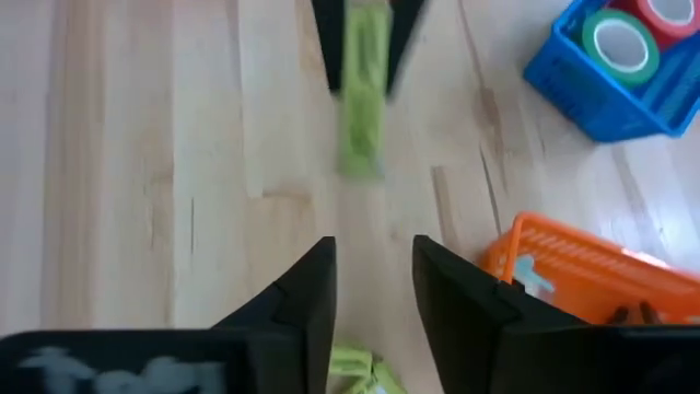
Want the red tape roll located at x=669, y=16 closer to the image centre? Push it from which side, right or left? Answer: right
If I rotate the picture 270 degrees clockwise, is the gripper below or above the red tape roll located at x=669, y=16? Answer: below
